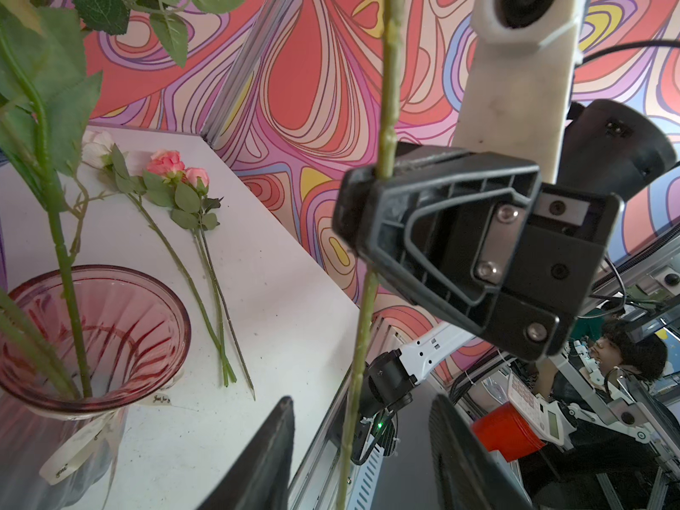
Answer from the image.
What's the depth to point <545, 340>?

10.3 centimeters

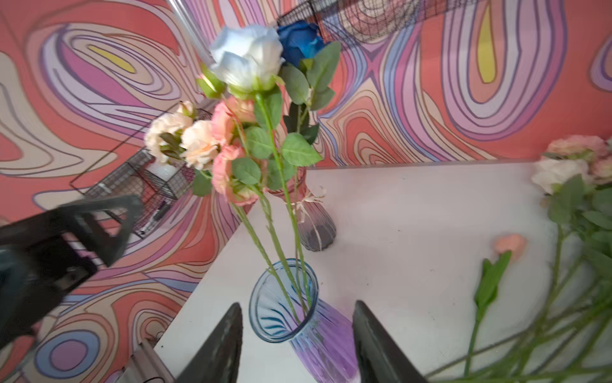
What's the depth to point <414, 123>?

59.2 centimeters

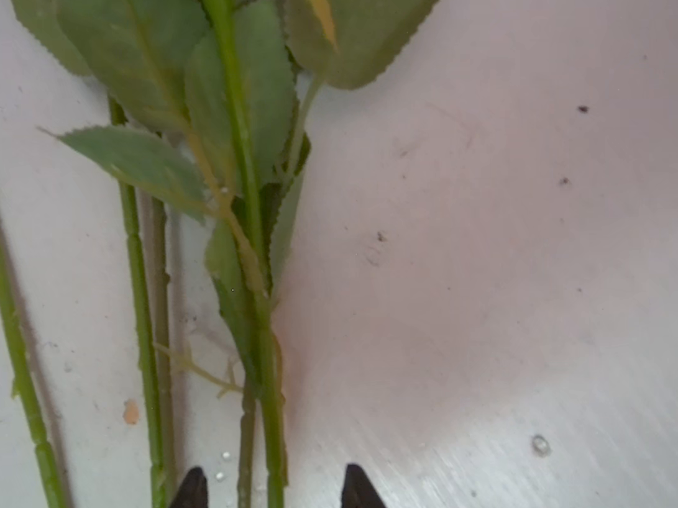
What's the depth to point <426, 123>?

13.6 centimeters

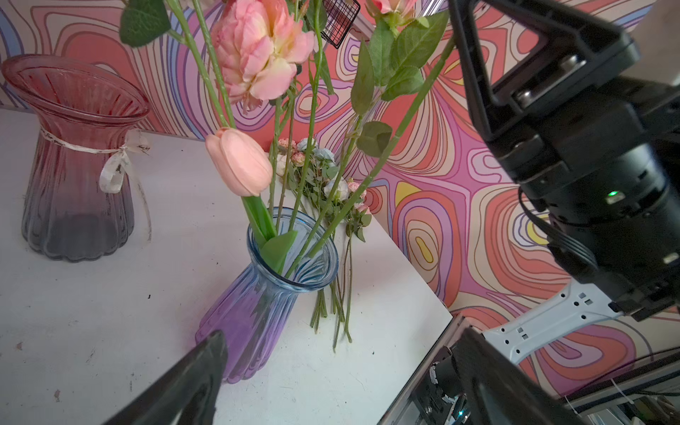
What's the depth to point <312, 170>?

77.9 centimeters

